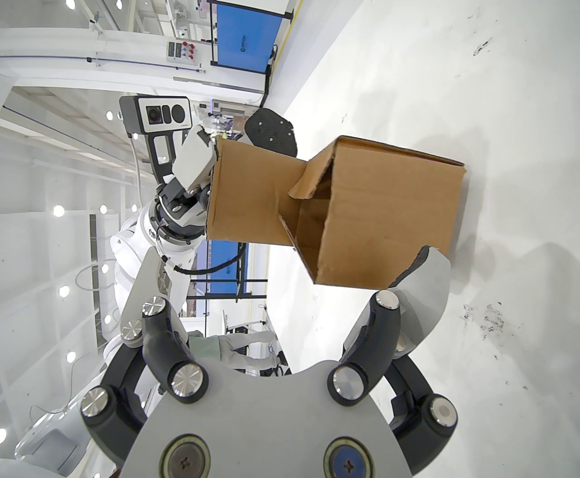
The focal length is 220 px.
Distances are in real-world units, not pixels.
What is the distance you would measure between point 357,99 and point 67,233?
193.14 inches

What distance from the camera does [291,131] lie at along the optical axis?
0.217 m

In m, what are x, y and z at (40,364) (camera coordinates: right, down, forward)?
(-3.439, 1.946, 3.059)

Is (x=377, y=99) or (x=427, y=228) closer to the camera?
(x=427, y=228)

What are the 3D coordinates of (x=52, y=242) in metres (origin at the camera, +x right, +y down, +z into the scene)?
(-3.462, 0.137, 3.382)

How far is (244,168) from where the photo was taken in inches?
6.35

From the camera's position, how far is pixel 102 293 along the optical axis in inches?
168.71

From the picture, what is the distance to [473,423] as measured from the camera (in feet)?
0.375

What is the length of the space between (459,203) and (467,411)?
13.1 cm

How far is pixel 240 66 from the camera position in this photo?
12.530 ft

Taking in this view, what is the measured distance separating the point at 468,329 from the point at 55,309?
195.83 inches

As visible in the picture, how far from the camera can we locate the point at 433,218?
0.408 feet

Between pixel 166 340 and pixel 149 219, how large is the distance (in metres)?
0.201

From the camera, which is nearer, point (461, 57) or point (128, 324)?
point (128, 324)

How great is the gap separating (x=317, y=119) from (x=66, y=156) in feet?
15.871

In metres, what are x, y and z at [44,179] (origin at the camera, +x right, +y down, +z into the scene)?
(-3.474, -0.838, 3.223)

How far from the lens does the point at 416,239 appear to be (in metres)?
0.125

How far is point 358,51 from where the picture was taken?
0.250m

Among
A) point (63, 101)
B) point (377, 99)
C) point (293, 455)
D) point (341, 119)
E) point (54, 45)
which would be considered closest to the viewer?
point (293, 455)

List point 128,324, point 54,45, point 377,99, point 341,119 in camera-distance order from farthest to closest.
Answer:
point 54,45 → point 341,119 → point 377,99 → point 128,324

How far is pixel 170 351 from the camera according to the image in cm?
6.7

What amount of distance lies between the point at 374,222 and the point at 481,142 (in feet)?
0.279

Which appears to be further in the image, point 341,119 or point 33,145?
point 33,145
